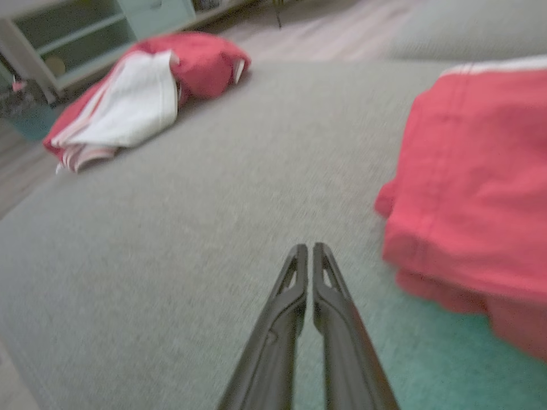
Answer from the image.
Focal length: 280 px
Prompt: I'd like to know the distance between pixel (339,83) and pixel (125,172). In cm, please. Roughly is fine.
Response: 25 centimetres

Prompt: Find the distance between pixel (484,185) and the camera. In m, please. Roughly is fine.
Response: 0.10 metres

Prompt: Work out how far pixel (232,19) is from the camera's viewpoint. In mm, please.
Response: 2595 millimetres

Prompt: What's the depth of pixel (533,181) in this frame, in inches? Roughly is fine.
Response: 4 inches

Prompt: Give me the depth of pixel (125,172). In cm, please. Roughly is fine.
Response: 31 centimetres

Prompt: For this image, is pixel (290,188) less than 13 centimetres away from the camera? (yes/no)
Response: No

